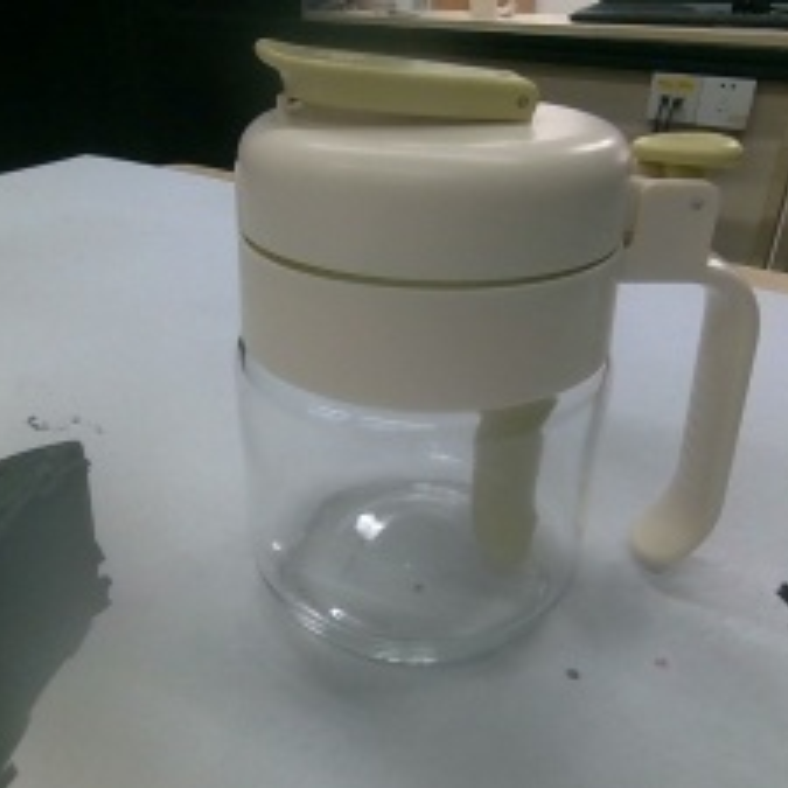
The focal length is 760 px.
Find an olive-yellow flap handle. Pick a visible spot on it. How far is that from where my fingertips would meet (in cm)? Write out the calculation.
Where the fingertips would meet: pixel (437, 464), depth ~ 11.2 cm
Olive-yellow flap handle: pixel (344, 78), depth ~ 13.2 cm
Forward = object depth - fingertip depth = 13.2 - 11.2 = 2.0 cm
Right of the fingertips ~ -1.4 cm
Down from the fingertips ~ -6.6 cm
Distance = sqrt(forward**2 + right**2 + down**2) = sqrt(2.0**2 + (-1.4)**2 + (-6.6)**2) = 7.0 cm
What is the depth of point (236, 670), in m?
0.18
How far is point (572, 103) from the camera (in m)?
1.43
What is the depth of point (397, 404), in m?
0.14
